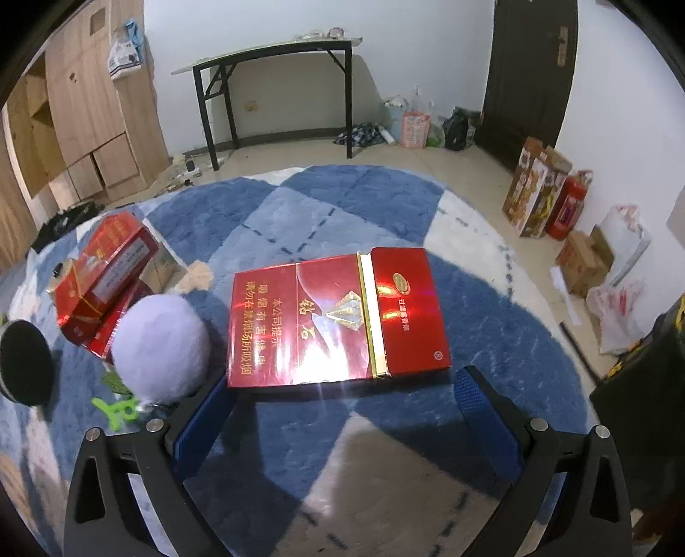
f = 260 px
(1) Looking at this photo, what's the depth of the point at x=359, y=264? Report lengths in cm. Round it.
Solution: 12 cm
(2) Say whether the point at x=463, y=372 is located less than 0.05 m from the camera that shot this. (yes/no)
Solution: No
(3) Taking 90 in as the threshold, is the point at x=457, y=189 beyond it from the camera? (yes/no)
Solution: No
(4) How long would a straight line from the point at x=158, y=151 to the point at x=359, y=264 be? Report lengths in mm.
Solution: 2167 mm
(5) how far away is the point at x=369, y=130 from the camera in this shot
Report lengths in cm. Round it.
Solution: 154 cm
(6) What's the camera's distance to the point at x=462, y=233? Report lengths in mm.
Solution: 185 mm
